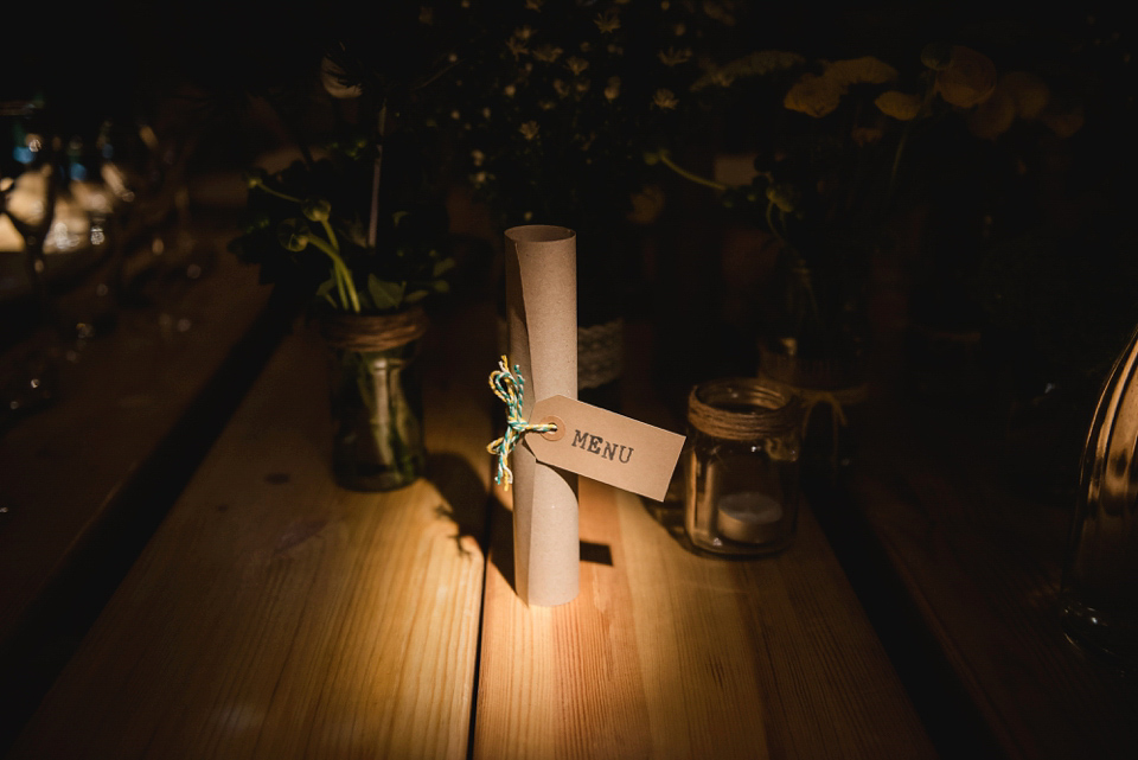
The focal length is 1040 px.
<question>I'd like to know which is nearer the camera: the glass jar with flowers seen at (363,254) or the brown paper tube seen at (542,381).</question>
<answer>The brown paper tube</answer>
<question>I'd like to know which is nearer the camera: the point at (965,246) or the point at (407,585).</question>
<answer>The point at (407,585)</answer>
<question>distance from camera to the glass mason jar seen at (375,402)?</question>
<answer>66.3 cm</answer>
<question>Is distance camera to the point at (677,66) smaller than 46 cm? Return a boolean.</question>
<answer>False</answer>
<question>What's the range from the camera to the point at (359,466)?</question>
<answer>68.1 cm</answer>
